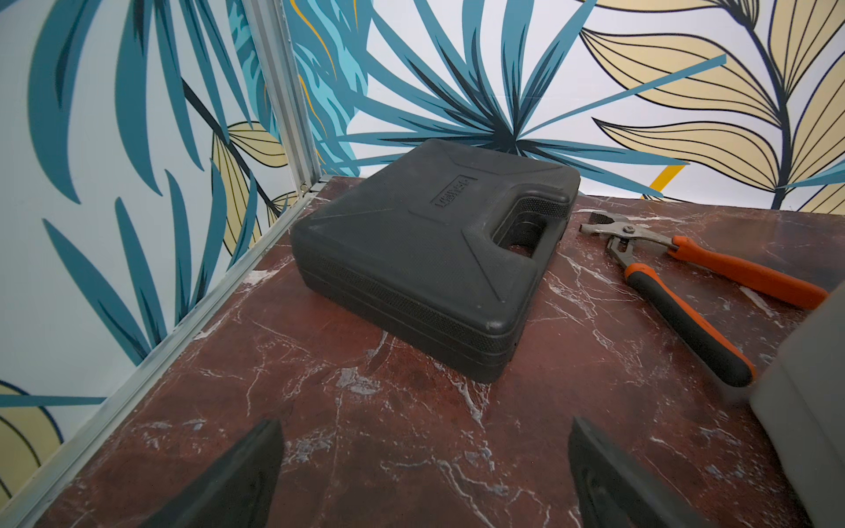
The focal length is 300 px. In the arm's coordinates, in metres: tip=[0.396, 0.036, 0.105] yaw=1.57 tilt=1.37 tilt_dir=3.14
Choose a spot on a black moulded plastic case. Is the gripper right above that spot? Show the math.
Black moulded plastic case: at (411, 256)
Where the gripper would land: (417, 519)
Offset right in the image ≈ -0.007 m
Offset up in the image ≈ 0.121 m
Image right, in the arm's axes = (cos(yaw), sin(yaw)) = (cos(1.57), sin(1.57)) = (0.001, 1.000)
Image up, in the arm's axes = (-sin(yaw), cos(yaw)) = (-1.000, 0.001)
Move = offset right · image right + offset up · image up = -0.007 · (0.001, 1.000) + 0.121 · (-1.000, 0.001) = (-0.121, -0.007) m
New position = tip + move = (0.396, 0.036) + (-0.121, -0.007) = (0.275, 0.029) m
Length of the move = √((-0.121)² + (-0.007)²) = 0.121 m
Lined up (within 0.02 m)? 0.121 ≥ 0.02, so no
